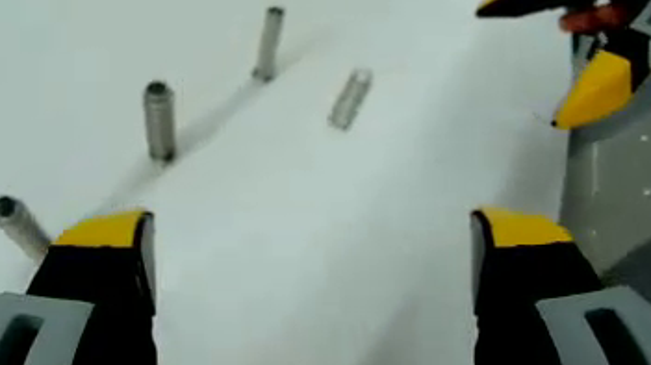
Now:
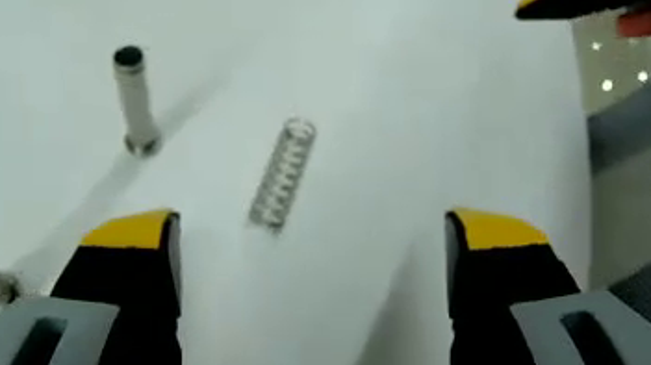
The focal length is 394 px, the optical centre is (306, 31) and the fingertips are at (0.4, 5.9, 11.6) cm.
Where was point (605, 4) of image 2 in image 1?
[545, 6]
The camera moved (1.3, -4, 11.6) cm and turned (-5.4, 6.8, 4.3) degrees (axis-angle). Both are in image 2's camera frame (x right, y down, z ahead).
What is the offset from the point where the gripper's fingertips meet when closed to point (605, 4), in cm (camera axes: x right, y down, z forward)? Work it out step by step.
Match in image 1: (545, 6)
Lens distortion: too large to triangulate
Depth by eye ≈ 16.1 cm
Right of the camera ≈ 15.5 cm
Down from the camera ≈ -1.4 cm
From the fingertips = (right, down, depth) - fingertips = (15.5, -1.4, 16.1) - (0.4, 5.9, 11.6) = (15.1, -7.3, 4.5) cm
Between the fingers? no
